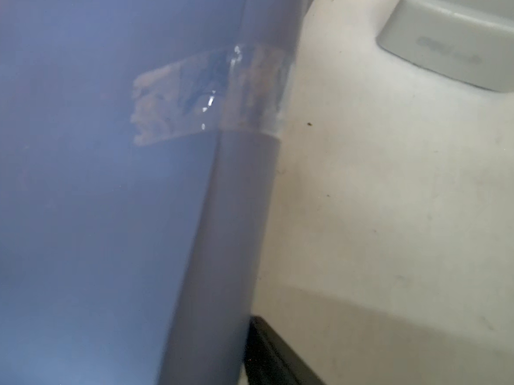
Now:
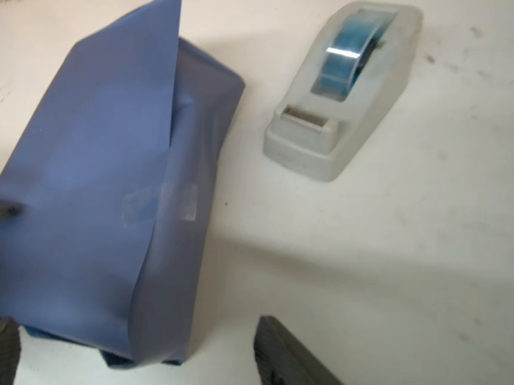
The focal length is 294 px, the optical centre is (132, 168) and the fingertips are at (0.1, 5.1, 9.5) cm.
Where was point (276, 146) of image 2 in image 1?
[421, 22]
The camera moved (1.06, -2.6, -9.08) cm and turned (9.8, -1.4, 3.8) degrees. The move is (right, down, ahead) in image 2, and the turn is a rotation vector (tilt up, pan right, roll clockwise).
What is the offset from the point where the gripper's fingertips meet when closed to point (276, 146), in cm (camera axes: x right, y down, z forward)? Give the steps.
In image 1: (421, 22)
Lens distortion: small
Without the rotation = (421, 22) rotated by (-9.8, 1.4, -3.8) degrees = (406, 60)
Disparity in x = 406 - 276 = 130 px
Pixels from centre = 406 - 132 = 274 px
Depth = (focal length * move right - pixels from centre * move ahead) / disparity = (294 * 1.06 - 274 * (-9.08)) / 130 = (311.64 - (-2487.92)) / 130 = 2799.56 / 130 = 21.5 cm
Right of the camera = (x - centre x) * depth / focal length = (276 - 132) * 21.5 / 294 = 10.5 cm
Down from the camera = (y - centre y) * depth / focal length = (146 - 168) * 21.5 / 294 = -1.6 cm
Offset = (right, down, depth) - fingertips = (10.5, -1.6, 21.5) - (0.1, 5.1, 9.5) = (10.4, -6.7, 12.0) cm
Between the fingers? no
